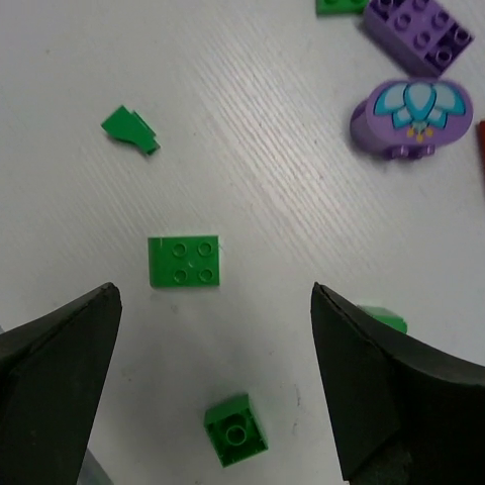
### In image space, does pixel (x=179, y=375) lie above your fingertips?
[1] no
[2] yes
[1]

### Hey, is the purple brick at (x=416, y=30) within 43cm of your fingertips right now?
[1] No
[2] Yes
[2]

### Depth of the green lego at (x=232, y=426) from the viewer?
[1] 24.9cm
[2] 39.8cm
[1]

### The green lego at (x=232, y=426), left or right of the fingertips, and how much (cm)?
right: 0.7cm

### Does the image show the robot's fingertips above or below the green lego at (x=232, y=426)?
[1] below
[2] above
[2]

